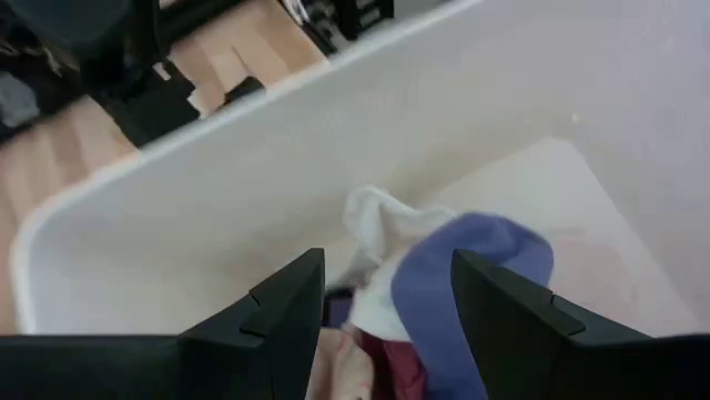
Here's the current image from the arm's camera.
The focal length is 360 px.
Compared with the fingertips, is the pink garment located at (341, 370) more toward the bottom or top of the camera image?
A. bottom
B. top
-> A.
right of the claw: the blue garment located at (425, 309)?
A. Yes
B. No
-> A.
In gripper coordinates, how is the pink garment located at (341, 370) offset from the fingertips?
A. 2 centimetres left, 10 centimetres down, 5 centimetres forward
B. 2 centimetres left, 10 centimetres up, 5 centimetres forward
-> A.
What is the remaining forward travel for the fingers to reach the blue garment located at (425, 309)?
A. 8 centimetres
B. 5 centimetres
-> B.
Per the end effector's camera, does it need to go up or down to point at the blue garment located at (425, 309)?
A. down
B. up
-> A.
